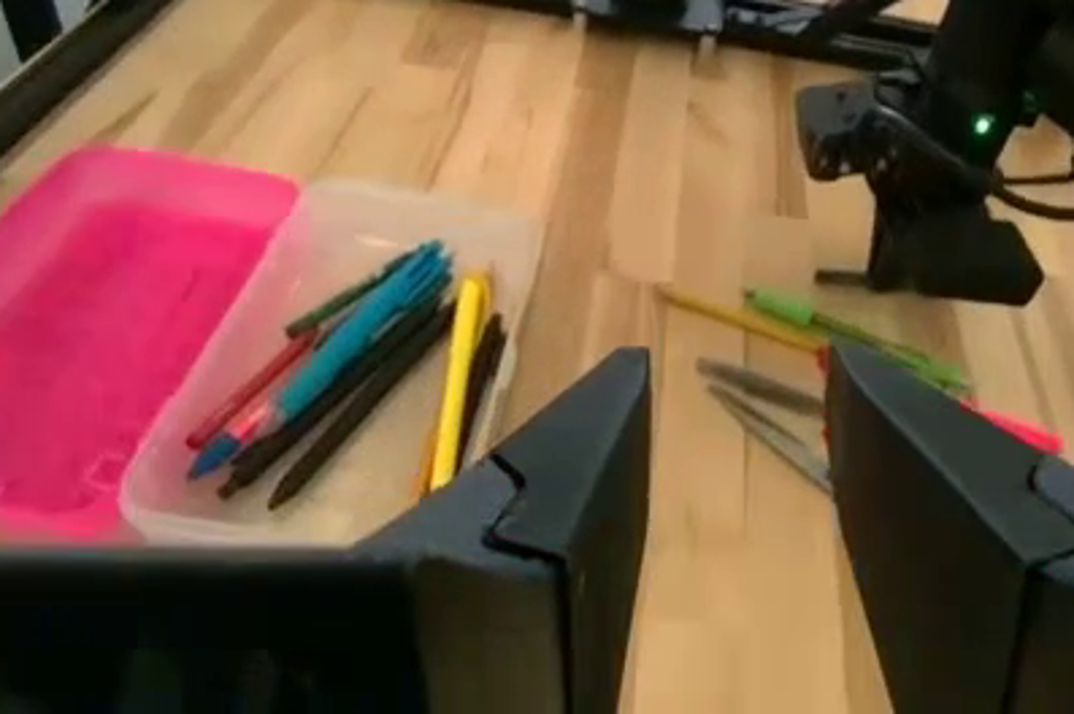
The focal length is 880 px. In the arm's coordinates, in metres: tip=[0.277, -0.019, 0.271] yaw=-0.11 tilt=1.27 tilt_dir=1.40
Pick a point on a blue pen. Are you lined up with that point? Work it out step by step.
Blue pen: at (426, 271)
Spot straight below the gripper: below the picture
Gap right in the picture ≈ -0.098 m
Gap up in the picture ≈ 0.290 m
Picture right, in the arm's axes = (cos(yaw), sin(yaw)) = (cos(-0.11), sin(-0.11)) = (0.994, -0.110)
Picture up, in the arm's axes = (-sin(yaw), cos(yaw)) = (0.110, 0.994)
Move = gap right * picture right + gap up * picture up = -0.098 * (0.994, -0.110) + 0.290 * (0.110, 0.994) = (-0.066, 0.299) m
Goal = tip + move = (0.277, -0.019) + (-0.066, 0.299) = (0.211, 0.280) m
Distance to move = sqrt((-0.066)^2 + 0.299^2) = 0.306 m
Lined up (within 0.02 m)? 0.306 >= 0.02, so no
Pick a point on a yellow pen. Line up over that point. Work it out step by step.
Yellow pen: at (474, 293)
Spot straight below the gripper: below the picture
Gap right in the picture ≈ -0.070 m
Gap up in the picture ≈ 0.278 m
Picture right, in the arm's axes = (cos(yaw), sin(yaw)) = (cos(-0.11), sin(-0.11)) = (0.994, -0.110)
Picture up, in the arm's axes = (-sin(yaw), cos(yaw)) = (0.110, 0.994)
Move = gap right * picture right + gap up * picture up = -0.070 * (0.994, -0.110) + 0.278 * (0.110, 0.994) = (-0.039, 0.284) m
Goal = tip + move = (0.277, -0.019) + (-0.039, 0.284) = (0.238, 0.265) m
Distance to move = sqrt((-0.039)^2 + 0.284^2) = 0.287 m
Lined up before the move (within 0.02 m)? 0.287 >= 0.02, so no
